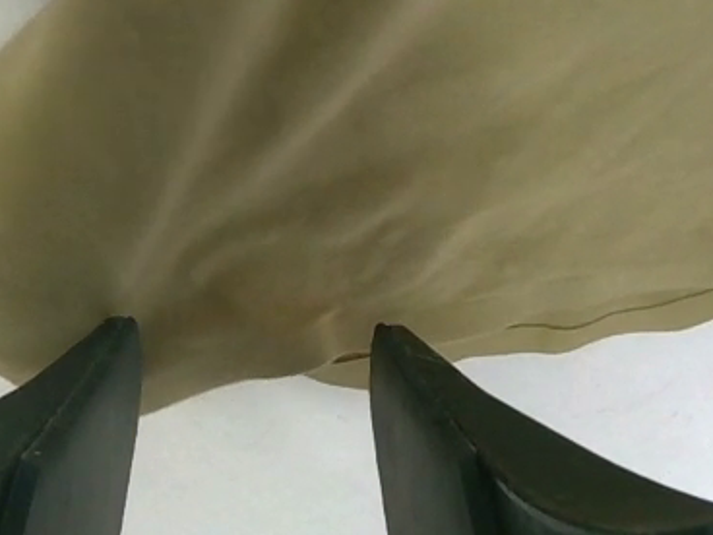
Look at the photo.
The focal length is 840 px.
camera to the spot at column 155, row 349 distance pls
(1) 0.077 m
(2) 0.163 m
2
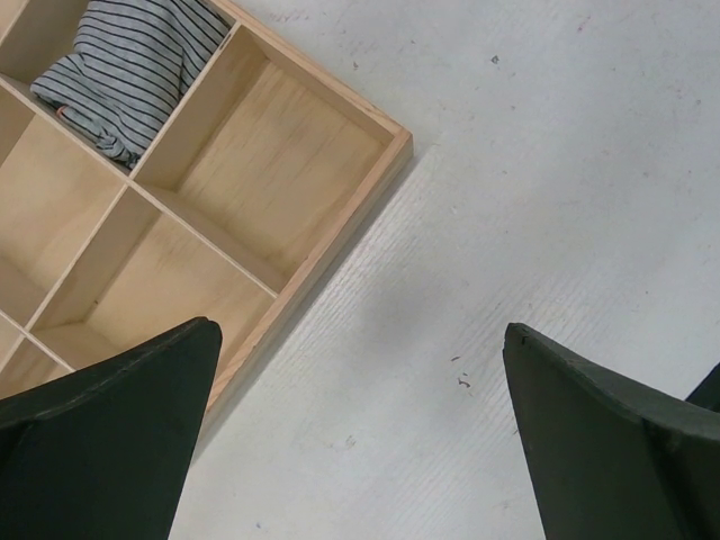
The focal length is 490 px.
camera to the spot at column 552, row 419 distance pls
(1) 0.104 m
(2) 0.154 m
1
